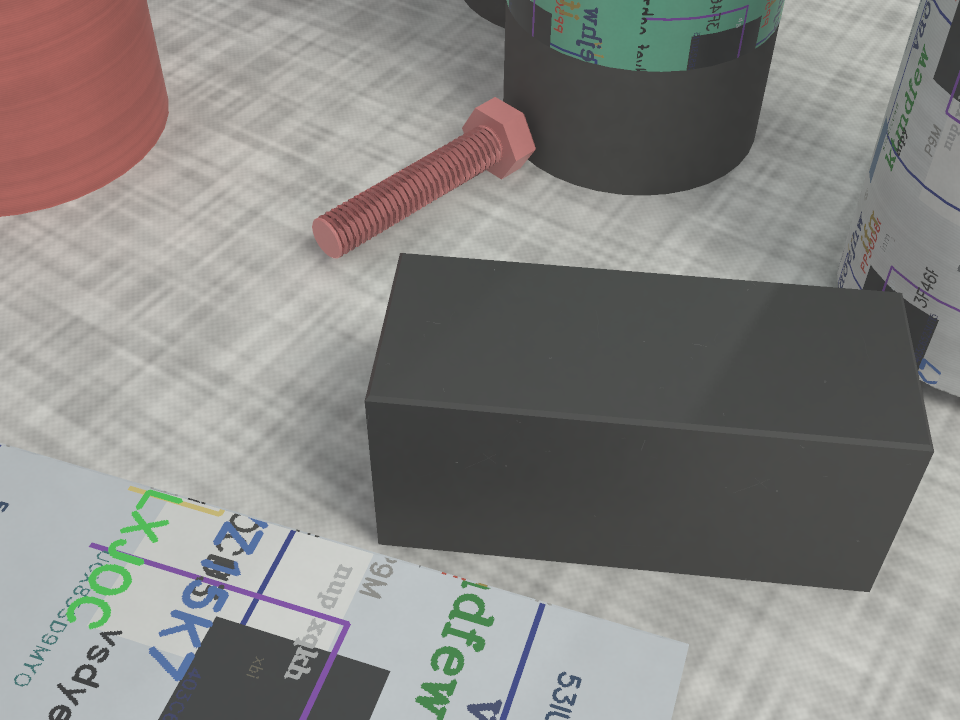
Is the bolt at (430, 178) or the box at (645, 420) the nearer one?
=> the box
How far away from the viewer does the spot at (0, 579) sit?
=> about 19.8 centimetres
What is the depth value of the spot at (704, 225)?
=> about 31.8 centimetres
Which has the lower depth value, the spot at (221, 667) or the spot at (885, 335)?
=> the spot at (221, 667)
